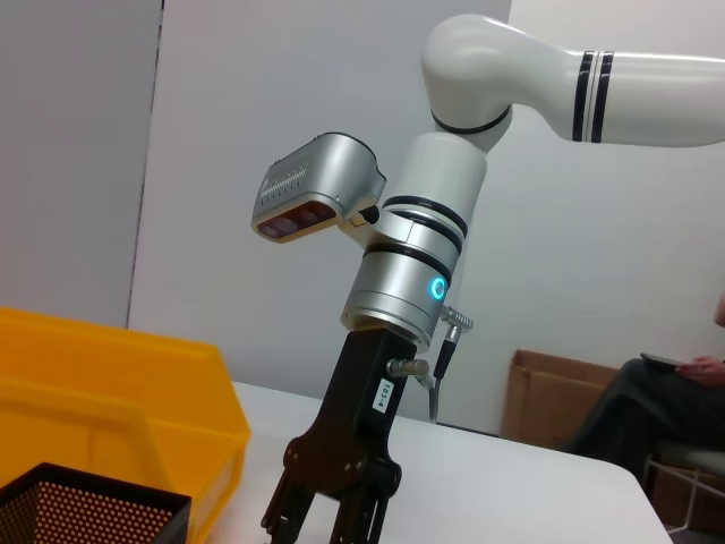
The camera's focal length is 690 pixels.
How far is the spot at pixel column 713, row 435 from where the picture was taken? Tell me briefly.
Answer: The camera is 204.7 cm from the spot at pixel column 713, row 435.
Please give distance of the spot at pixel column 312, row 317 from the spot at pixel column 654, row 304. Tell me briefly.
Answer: They're about 238.3 cm apart.
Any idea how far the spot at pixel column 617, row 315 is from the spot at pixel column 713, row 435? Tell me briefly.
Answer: Just about 89.1 cm.
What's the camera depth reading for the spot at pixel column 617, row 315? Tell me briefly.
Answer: It's roughly 288.4 cm from the lens.
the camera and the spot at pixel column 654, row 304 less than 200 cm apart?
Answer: nope
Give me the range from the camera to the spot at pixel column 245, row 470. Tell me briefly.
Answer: 59.2 cm, roughly.
